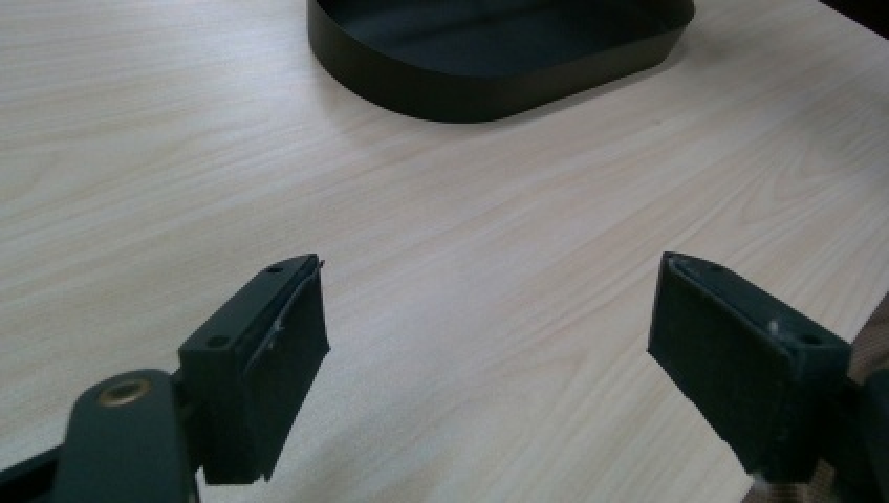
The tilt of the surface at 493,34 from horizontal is 2°.
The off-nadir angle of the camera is 37°.
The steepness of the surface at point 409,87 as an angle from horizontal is 88°.
